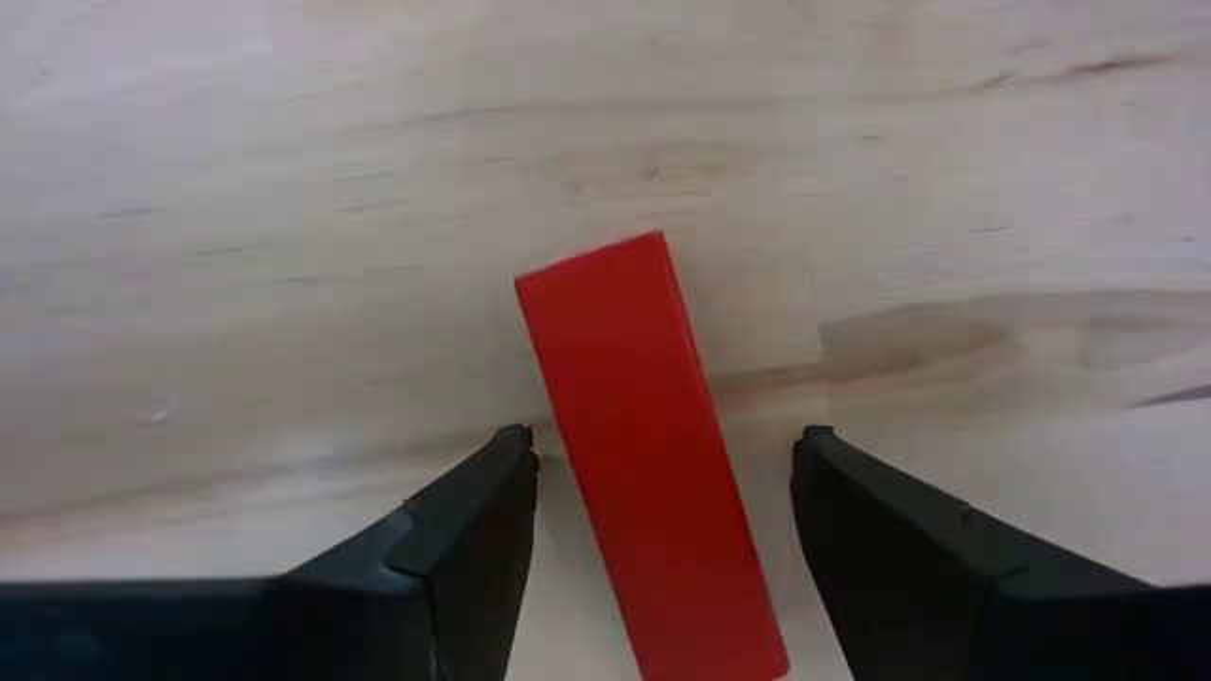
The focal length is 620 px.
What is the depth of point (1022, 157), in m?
0.098
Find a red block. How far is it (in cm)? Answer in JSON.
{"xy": [602, 309], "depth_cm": 9.2}
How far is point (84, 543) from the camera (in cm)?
12.4
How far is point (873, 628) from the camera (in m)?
0.079
